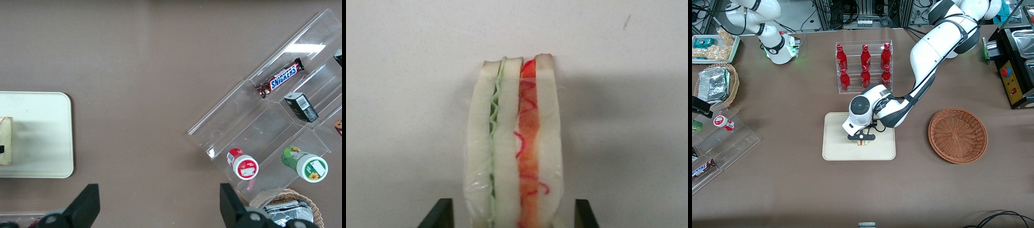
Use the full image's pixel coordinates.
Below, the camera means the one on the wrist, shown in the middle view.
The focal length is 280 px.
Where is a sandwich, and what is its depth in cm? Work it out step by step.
Position in the image: (516, 174)
Edges: (464, 171), (562, 171)
Apparent span = 562 − 464 = 98 px
Physical span ≈ 4.4 cm
Depth = focal length × physical span / apparent span = 280 × 4.4 / 98 = 12.6 cm
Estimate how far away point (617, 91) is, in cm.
19.0
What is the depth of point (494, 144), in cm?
12.5
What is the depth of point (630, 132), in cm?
19.8
